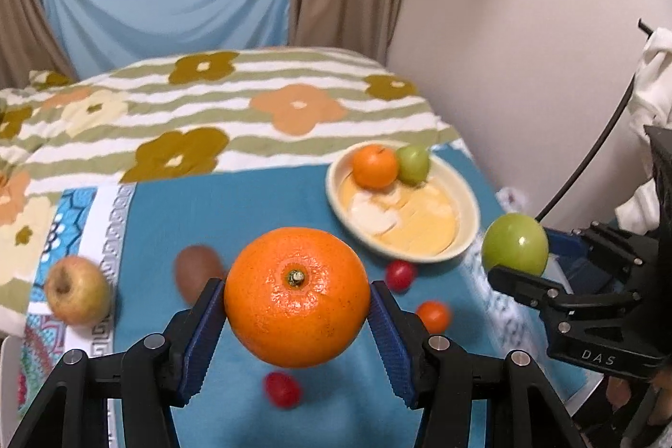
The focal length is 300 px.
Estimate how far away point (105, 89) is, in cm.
88.6
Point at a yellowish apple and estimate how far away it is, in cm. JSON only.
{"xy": [78, 291], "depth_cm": 19.9}
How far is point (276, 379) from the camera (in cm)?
20.5
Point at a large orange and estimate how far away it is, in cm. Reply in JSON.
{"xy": [295, 287], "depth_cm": 9.5}
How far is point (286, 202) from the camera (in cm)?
36.3
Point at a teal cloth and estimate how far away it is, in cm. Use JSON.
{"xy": [332, 442], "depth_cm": 18.7}
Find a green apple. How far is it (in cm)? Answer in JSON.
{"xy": [412, 157], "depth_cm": 36.4}
